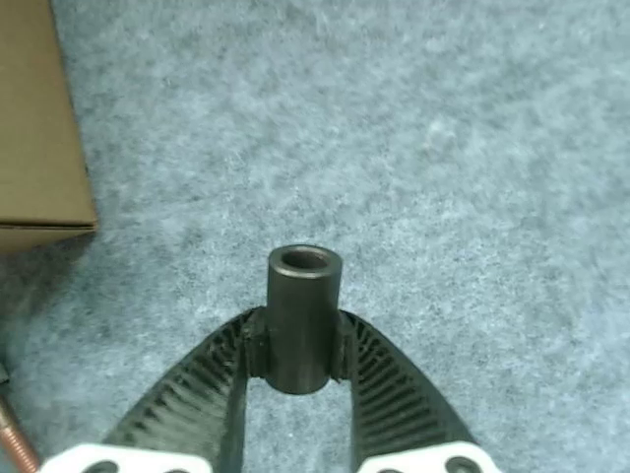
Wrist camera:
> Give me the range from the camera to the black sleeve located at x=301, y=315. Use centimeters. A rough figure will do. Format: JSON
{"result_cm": 10}
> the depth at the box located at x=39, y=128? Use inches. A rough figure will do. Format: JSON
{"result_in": 6}
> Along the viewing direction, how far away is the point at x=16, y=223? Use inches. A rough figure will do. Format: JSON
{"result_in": 6}
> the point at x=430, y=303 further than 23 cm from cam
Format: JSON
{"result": false}
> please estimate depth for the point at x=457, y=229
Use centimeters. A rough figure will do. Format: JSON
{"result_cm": 15}
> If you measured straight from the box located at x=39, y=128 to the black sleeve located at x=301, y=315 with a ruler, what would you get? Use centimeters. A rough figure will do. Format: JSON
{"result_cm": 12}
